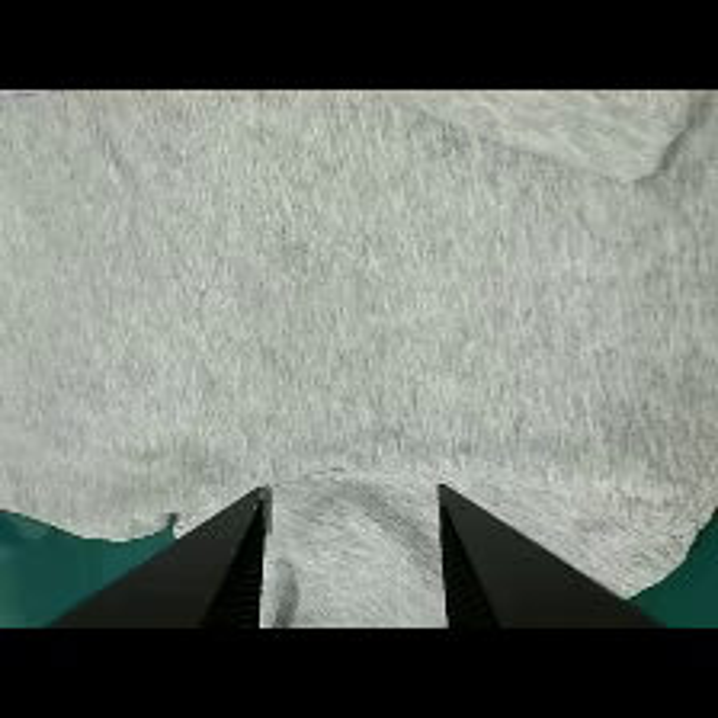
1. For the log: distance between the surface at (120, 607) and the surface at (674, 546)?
I get 0.223 m.
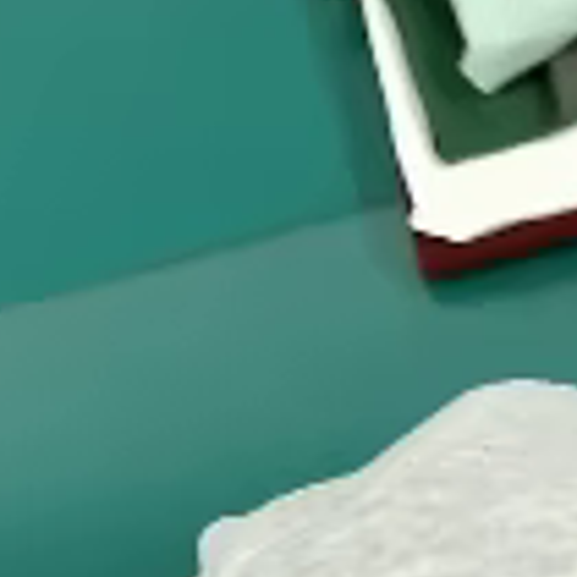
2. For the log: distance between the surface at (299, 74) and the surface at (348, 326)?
I get 0.128 m.
